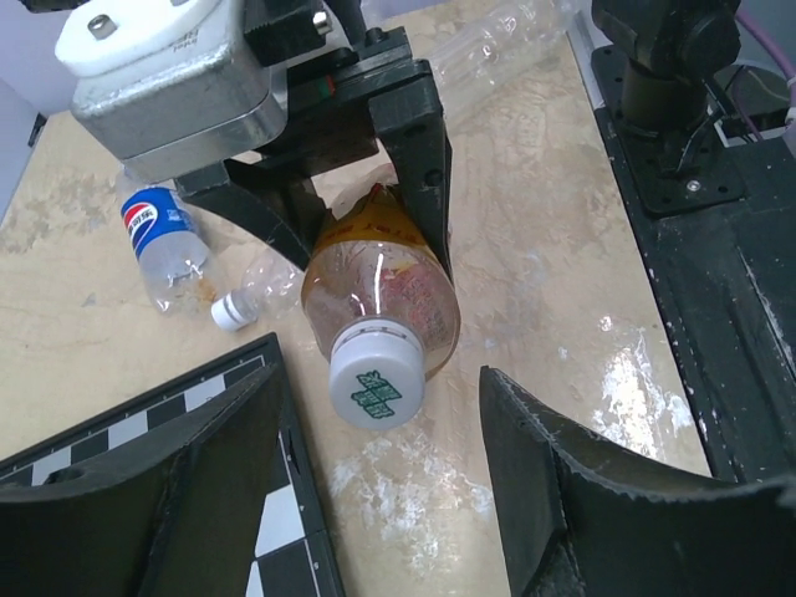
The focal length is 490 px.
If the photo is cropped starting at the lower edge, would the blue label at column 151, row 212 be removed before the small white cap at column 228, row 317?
No

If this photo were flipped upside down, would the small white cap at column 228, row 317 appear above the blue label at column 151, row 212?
Yes

